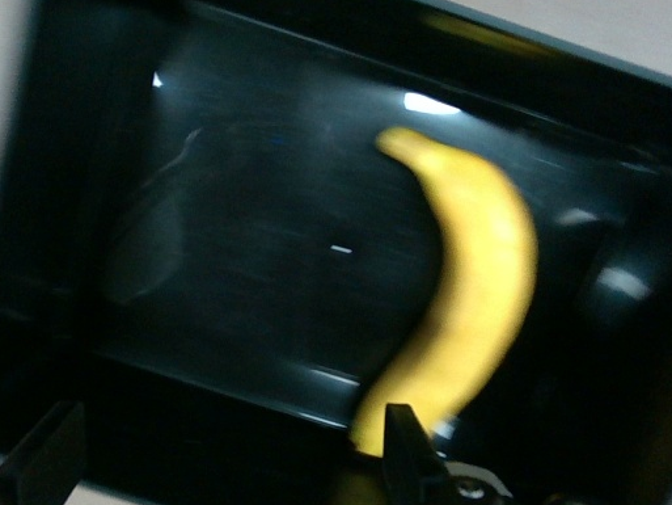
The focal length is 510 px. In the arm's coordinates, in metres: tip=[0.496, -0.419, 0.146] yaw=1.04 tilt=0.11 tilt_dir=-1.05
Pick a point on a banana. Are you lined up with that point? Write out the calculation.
Banana: at (473, 319)
Going straight down, the gripper lands at: (262, 296)
Offset right in the picture ≈ 0.113 m
Offset up in the picture ≈ -0.001 m
Picture right, in the arm's axes = (cos(yaw), sin(yaw)) = (cos(1.04), sin(1.04)) = (0.506, 0.862)
Picture up, in the arm's axes = (-sin(yaw), cos(yaw)) = (-0.862, 0.506)
Move = offset right * picture right + offset up * picture up = 0.113 * (0.506, 0.862) + (-0.001) * (-0.862, 0.506) = (0.058, 0.097) m
New position = tip + move = (0.496, -0.419) + (0.058, 0.097) = (0.554, -0.322) m
Distance to move = sqrt(0.058^2 + 0.097^2) = 0.113 m
Lined up (within 0.02 m)? 0.113 >= 0.02, so no
